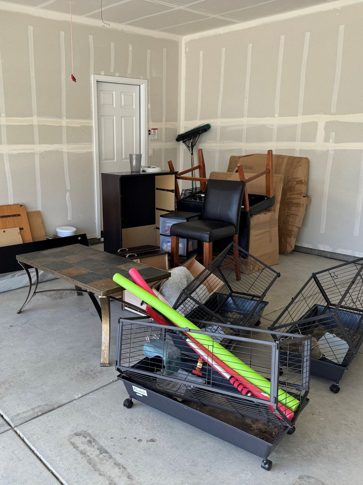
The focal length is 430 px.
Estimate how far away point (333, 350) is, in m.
2.553
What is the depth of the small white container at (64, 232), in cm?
518.4
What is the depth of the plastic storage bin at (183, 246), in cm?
448.0
